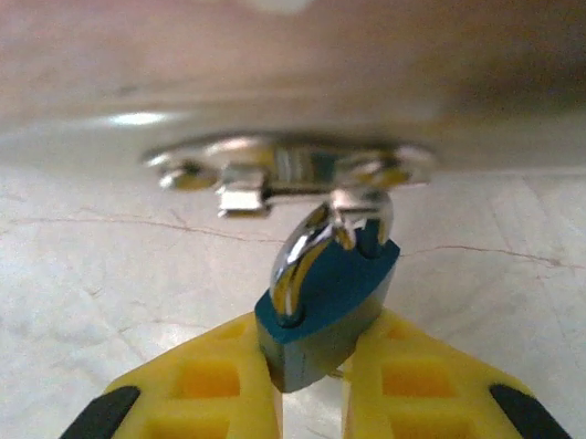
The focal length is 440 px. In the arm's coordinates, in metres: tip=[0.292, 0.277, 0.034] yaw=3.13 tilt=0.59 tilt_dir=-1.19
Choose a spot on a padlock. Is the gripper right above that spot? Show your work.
Padlock: pixel (333, 272)
Spot straight below the gripper: (311, 339)
Offset right in the picture ≈ 0.008 m
Offset up in the picture ≈ 0.016 m
Picture right, in the arm's axes = (cos(yaw), sin(yaw)) = (cos(3.13), sin(3.13)) = (-1.000, 0.012)
Picture up, in the arm's axes = (-sin(yaw), cos(yaw)) = (-0.012, -1.000)
Move = offset right × picture right + offset up × picture up = 0.008 × (-1.000, 0.012) + 0.016 × (-0.012, -1.000) = (-0.008, -0.016) m
Target = tip + move = (0.292, 0.277) + (-0.008, -0.016) = (0.284, 0.261) m
Distance to move = √((-0.008)² + (-0.016)²) = 0.018 m
Lined up (within 0.02 m)? 0.018 < 0.02, so yes
